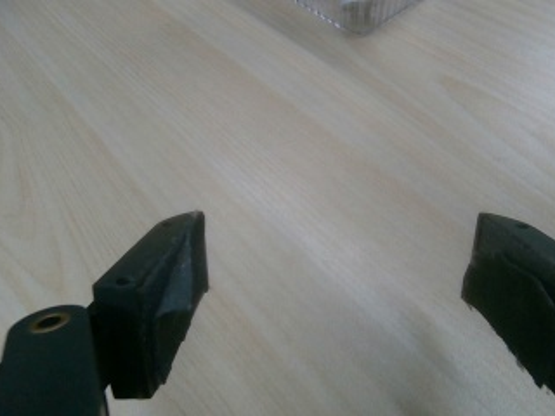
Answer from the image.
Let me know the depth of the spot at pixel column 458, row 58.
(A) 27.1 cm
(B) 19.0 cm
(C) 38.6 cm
B

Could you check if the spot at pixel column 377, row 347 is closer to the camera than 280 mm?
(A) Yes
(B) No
A

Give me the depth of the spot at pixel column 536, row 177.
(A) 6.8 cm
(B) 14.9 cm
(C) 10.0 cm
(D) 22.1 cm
B

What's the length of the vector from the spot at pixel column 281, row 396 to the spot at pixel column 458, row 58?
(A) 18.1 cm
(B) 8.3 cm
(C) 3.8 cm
A

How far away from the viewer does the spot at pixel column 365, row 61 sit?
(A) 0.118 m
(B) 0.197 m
B

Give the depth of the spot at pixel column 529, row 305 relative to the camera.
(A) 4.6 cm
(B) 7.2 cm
B

